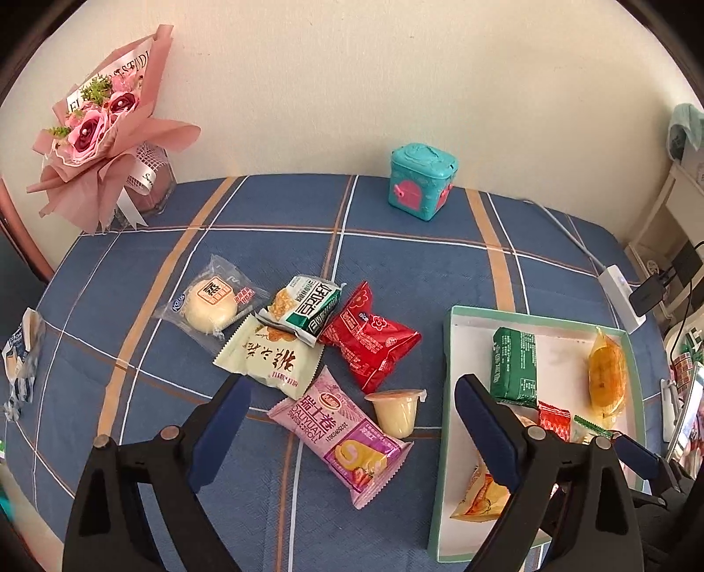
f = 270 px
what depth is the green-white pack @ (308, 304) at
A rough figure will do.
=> Around 25 centimetres.
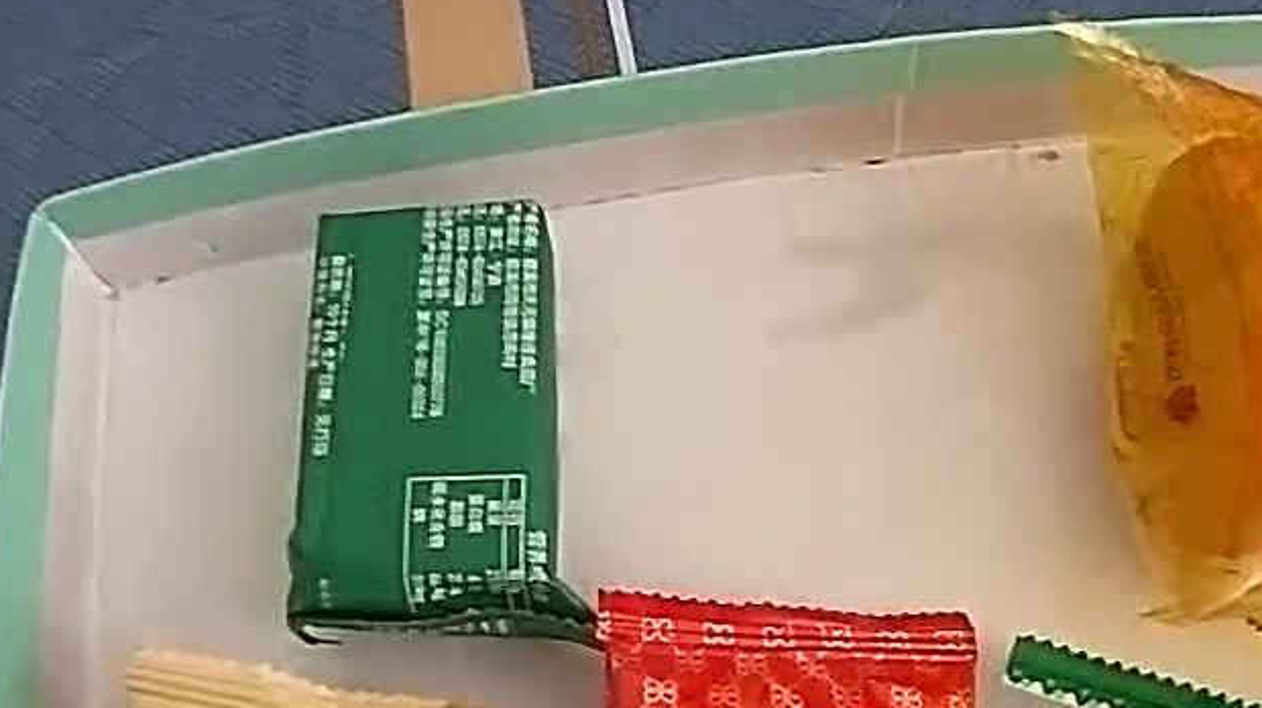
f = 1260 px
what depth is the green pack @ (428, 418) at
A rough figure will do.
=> Around 19 centimetres.
